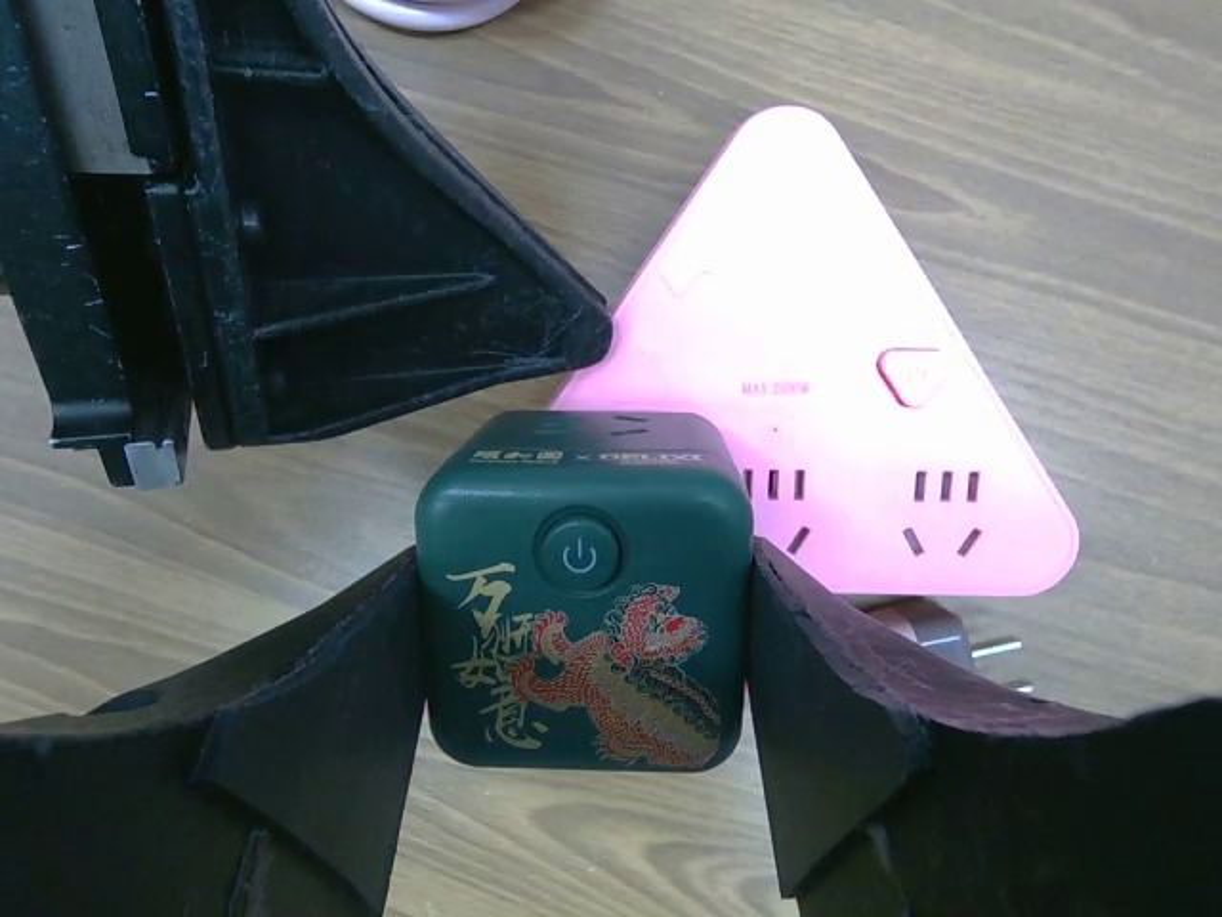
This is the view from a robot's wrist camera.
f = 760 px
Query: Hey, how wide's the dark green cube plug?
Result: ~5.4 centimeters
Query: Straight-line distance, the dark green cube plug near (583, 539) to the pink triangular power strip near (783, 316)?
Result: ~7.6 centimeters
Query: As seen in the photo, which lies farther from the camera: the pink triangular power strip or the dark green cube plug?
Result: the pink triangular power strip
